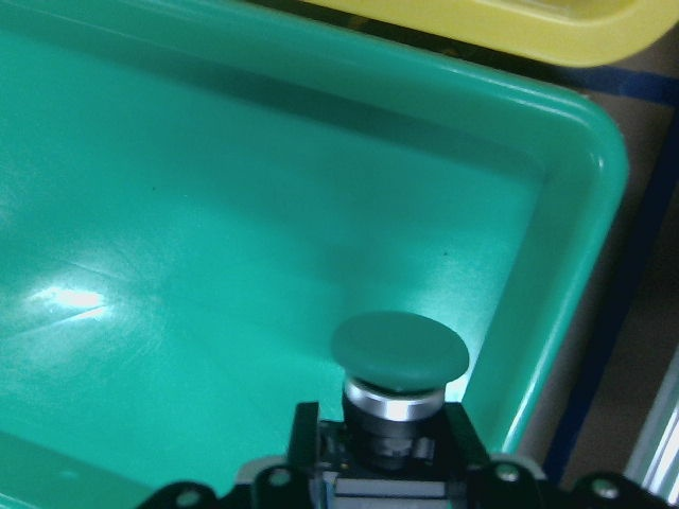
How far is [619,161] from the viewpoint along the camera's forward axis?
17.1cm

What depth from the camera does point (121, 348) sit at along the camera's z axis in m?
0.237

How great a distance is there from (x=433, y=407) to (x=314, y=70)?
0.128 meters

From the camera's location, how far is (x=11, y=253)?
23.5cm

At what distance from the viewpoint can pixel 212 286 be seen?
22.4 centimetres

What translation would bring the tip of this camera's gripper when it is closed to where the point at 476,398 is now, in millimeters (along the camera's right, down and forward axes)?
(46, 4, 52)

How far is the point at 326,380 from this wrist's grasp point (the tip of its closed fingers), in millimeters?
69

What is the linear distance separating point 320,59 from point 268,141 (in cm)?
4.4

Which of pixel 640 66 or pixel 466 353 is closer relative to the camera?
pixel 466 353

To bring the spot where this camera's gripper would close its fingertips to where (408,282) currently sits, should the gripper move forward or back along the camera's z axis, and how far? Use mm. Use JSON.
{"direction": "forward", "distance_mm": 51}

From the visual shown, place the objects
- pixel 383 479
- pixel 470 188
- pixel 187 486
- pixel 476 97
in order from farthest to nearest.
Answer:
pixel 470 188 > pixel 476 97 > pixel 383 479 > pixel 187 486

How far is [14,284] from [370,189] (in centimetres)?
17.9

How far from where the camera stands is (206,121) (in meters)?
0.209

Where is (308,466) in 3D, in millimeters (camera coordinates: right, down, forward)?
(-8, 51, 119)

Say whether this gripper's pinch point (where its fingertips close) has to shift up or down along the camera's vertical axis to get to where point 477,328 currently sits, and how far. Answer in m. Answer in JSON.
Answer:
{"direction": "up", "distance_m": 0.026}

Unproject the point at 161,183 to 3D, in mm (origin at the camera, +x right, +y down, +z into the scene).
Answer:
(-79, -31, 217)

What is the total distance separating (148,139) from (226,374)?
4.42 inches

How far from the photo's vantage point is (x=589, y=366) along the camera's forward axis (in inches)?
8.26

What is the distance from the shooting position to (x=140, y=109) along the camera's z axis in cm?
21.1

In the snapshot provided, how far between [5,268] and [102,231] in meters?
0.056

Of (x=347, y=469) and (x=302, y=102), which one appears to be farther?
(x=302, y=102)

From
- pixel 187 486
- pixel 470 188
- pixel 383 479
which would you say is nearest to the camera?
pixel 187 486

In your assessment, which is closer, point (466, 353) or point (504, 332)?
point (466, 353)

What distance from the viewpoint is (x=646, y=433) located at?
163mm

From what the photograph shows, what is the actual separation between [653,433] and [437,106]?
0.438ft

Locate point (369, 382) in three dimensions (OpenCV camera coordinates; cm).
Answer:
(0.8, 3.6, 13.8)

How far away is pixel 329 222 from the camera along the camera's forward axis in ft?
0.692
